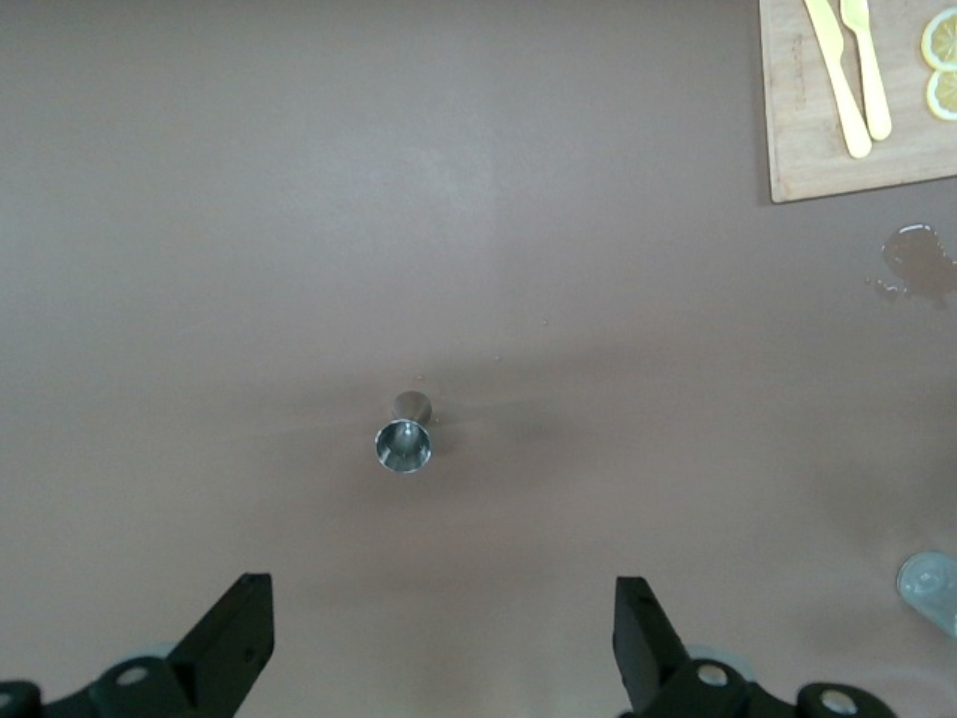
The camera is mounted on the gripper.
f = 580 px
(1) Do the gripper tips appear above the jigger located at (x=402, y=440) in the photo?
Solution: No.
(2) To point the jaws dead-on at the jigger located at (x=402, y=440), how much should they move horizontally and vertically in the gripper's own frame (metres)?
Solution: Left: 0.062 m, down: 0.035 m.
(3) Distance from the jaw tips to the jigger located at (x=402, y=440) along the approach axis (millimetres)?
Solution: 350 mm.
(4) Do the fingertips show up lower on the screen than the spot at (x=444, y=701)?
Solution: No.
